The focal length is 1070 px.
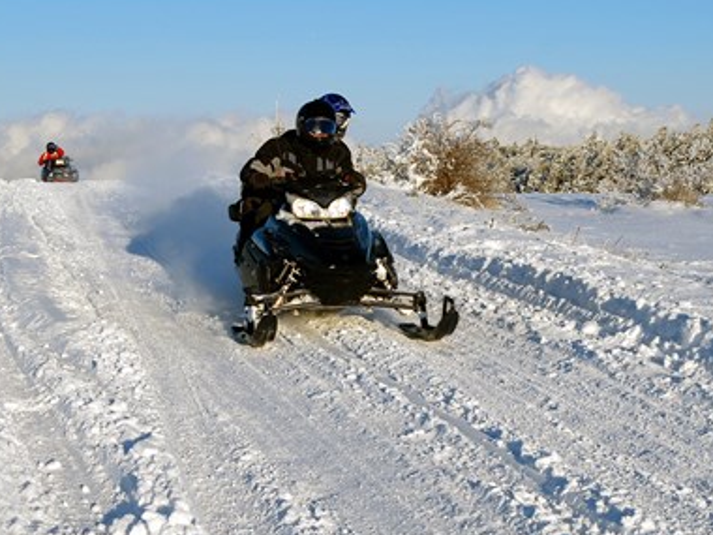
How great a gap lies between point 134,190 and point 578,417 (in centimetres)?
1511

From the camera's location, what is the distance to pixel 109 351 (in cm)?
699

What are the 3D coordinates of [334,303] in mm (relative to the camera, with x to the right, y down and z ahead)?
(-157, 258, 7719)

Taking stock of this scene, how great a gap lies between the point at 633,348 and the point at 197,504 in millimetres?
3876

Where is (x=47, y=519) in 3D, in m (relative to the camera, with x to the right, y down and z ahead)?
(-1.24, 1.01, 4.27)

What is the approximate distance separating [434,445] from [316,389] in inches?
50.4

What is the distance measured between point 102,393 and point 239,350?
1.64 metres

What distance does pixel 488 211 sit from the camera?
680 inches

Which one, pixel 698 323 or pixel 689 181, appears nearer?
pixel 698 323

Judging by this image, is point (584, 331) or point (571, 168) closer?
point (584, 331)

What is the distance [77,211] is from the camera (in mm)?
16715

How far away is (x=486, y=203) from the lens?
18.1 metres

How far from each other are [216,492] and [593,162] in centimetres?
5157

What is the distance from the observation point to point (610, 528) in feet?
14.3

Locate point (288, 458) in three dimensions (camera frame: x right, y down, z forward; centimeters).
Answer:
(-33, 92, 516)

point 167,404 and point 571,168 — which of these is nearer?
point 167,404

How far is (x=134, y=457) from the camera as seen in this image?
4.98 meters

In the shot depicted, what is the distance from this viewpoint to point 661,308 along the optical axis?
787 cm

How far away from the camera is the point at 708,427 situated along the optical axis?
574 cm

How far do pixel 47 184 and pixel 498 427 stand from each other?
18286 mm

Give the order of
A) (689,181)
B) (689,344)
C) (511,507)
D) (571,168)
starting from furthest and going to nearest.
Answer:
1. (571,168)
2. (689,181)
3. (689,344)
4. (511,507)

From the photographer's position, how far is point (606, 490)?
474 centimetres

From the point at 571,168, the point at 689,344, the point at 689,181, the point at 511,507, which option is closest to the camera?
the point at 511,507
